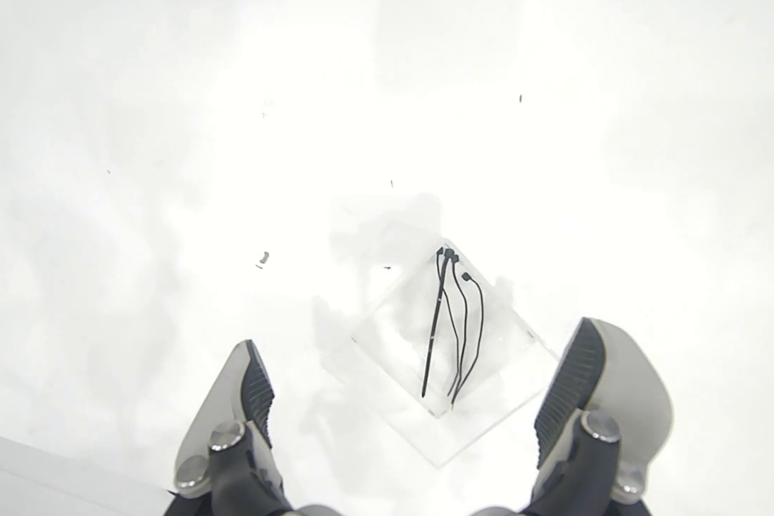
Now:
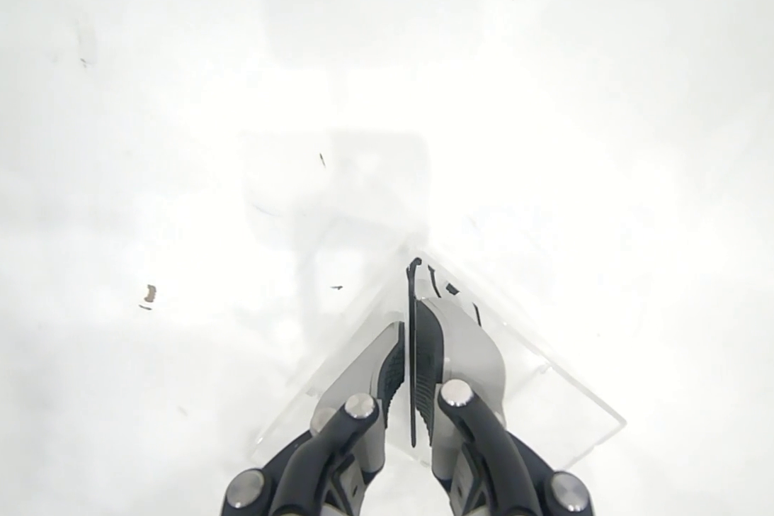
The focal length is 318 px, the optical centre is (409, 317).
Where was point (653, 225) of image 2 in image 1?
[607, 250]
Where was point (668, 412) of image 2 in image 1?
hidden
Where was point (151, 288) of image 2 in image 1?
[266, 254]
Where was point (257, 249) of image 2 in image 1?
[338, 235]
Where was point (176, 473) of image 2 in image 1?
hidden
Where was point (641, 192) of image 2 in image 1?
[599, 226]
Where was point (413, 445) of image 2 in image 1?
[423, 395]
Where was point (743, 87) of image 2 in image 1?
[667, 166]
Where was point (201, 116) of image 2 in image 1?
[323, 151]
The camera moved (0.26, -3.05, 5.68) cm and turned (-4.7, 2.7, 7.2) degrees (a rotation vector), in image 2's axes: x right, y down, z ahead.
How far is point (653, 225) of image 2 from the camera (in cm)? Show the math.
Same point in image 1: (607, 250)
Lens distortion: small
With the camera's turn undone = (607, 250) rotated by (4.7, -2.7, -7.2) degrees = (580, 201)
Parallax in x = 580 - 653 = -73 px
Pixels from centre = 580 - 409 = 171 px
Depth = (focal length · move right - pixels from centre · move ahead) / parallax = (318 · 0.26 - 171 · 5.68) / (-73) = (82.68 - 971.28) / (-73) = -888.6 / (-73) = 12.2 cm
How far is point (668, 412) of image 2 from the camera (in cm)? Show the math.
Same point in image 1: hidden, so can't triangulate
Depth ≈ 16.0 cm
